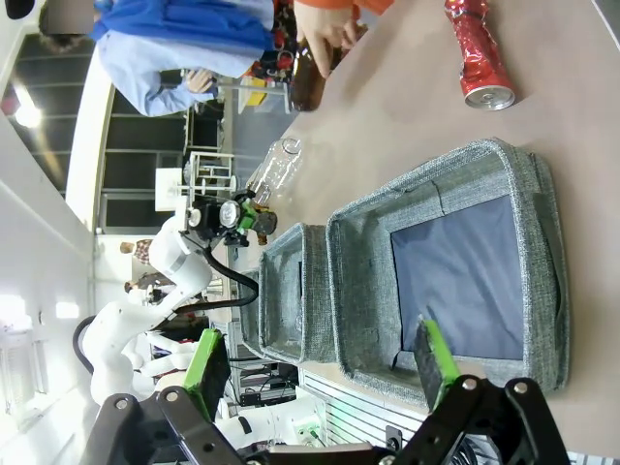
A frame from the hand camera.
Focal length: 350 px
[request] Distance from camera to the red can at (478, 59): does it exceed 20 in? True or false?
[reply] False
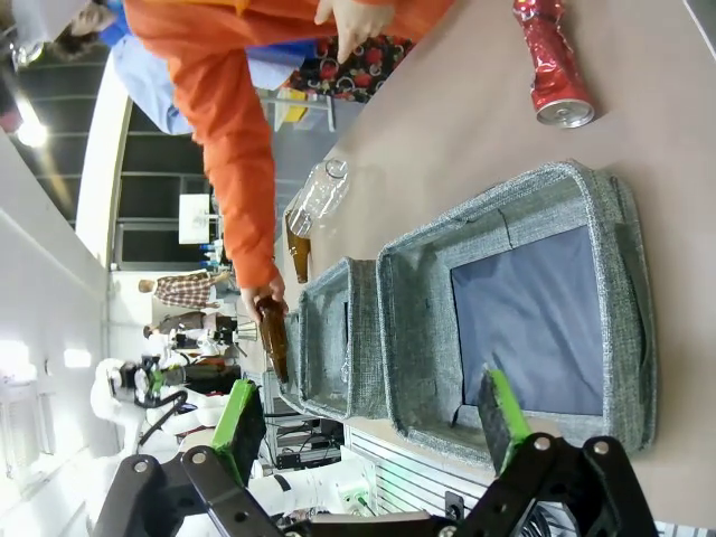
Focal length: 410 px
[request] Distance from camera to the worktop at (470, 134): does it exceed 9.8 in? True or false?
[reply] True
